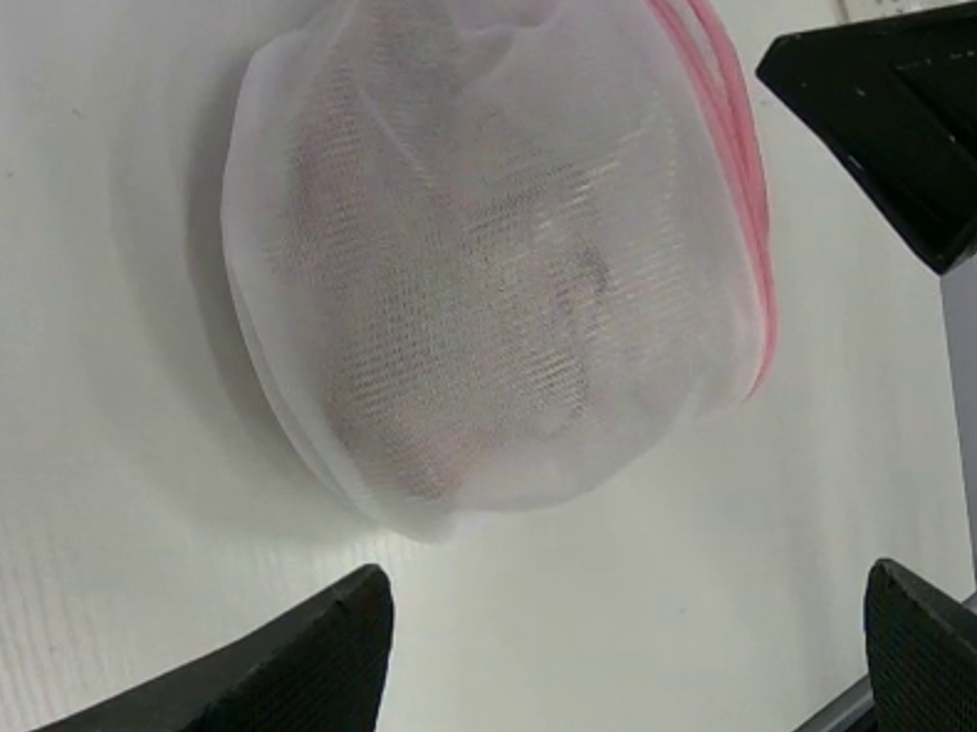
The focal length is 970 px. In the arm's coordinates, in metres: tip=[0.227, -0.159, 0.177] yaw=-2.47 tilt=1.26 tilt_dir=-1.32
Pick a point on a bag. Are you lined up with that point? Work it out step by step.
Bag: at (498, 211)
Where the gripper would land if it went straight down: (110, 598)
Offset right in the picture: about 0.052 m
Offset up in the picture: about 0.101 m
Picture right, in the arm's axes = (cos(yaw), sin(yaw)) = (cos(-2.47), sin(-2.47)) = (-0.783, -0.622)
Picture up, in the arm's axes = (-sin(yaw), cos(yaw)) = (0.622, -0.783)
Move = offset right * picture right + offset up * picture up = 0.052 * (-0.783, -0.622) + 0.101 * (0.622, -0.783) = (0.022, -0.111) m
Target = tip + move = (0.227, -0.159) + (0.022, -0.111) = (0.249, -0.270) m
Distance to move = sqrt(0.022^2 + (-0.111)^2) = 0.113 m
Lined up (within 0.02 m)? 0.113 >= 0.02, so no
